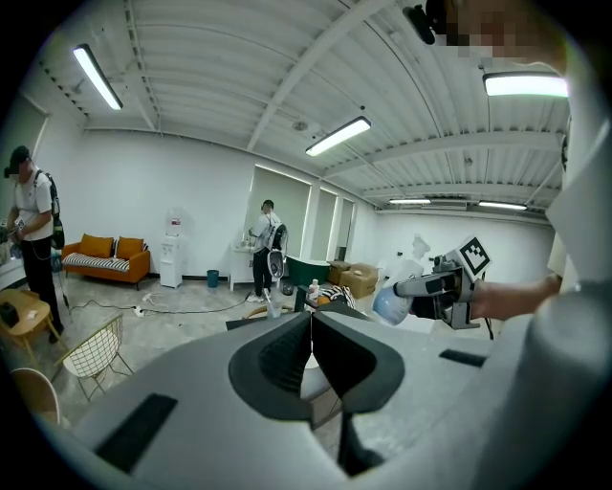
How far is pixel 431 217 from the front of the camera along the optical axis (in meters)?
3.632

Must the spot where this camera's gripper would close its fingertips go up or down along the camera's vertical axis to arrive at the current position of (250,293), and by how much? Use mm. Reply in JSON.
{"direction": "down", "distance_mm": 824}

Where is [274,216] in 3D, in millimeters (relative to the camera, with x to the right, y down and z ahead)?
(-511, -409, 2239)

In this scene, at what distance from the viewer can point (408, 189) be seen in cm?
311.3

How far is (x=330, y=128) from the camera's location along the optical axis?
1829 millimetres

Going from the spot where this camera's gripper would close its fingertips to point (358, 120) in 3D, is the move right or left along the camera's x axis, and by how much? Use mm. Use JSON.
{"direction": "right", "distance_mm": 544}

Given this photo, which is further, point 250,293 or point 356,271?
point 356,271

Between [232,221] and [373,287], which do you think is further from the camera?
[373,287]

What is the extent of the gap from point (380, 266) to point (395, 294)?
17.444 ft

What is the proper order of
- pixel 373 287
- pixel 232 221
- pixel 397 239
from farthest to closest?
pixel 397 239 → pixel 373 287 → pixel 232 221

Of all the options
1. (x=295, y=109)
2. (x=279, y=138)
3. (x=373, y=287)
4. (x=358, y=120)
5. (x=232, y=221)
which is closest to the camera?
(x=358, y=120)

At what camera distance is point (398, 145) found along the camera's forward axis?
1.830 meters

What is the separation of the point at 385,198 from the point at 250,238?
4.304 m

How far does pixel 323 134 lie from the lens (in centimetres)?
178.1

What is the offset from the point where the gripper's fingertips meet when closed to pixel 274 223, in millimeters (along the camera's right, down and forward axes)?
(-503, -347, 2066)

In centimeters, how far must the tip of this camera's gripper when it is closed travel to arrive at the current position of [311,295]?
72.2

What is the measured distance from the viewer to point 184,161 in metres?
1.946

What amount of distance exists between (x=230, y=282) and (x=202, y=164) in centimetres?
226.9

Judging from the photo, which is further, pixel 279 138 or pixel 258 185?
pixel 258 185

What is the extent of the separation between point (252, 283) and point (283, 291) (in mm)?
701

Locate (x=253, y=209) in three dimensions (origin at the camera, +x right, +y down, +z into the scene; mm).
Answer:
(-1119, -704, 2895)

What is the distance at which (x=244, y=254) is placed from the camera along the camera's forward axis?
2383 mm

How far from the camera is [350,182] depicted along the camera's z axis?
3855mm

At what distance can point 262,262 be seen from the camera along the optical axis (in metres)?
2.190

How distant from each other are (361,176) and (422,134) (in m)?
1.947

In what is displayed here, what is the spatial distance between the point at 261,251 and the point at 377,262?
15.423ft

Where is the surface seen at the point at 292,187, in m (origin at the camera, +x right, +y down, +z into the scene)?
(-0.360, -1.331, 3.327)
